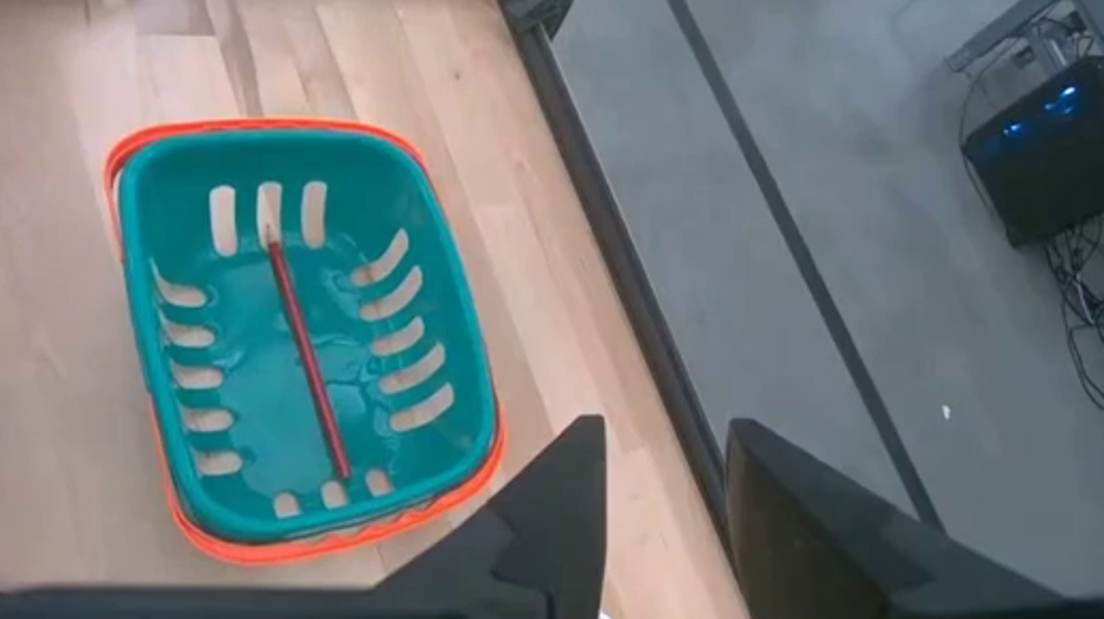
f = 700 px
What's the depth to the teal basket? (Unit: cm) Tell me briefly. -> Somewhere near 43.9 centimetres.
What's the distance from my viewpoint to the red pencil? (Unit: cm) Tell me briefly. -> 45.3 centimetres.
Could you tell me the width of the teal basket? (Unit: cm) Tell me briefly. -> Looks like 16.0 centimetres.
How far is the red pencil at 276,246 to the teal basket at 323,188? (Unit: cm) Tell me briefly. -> The distance is about 5.2 centimetres.
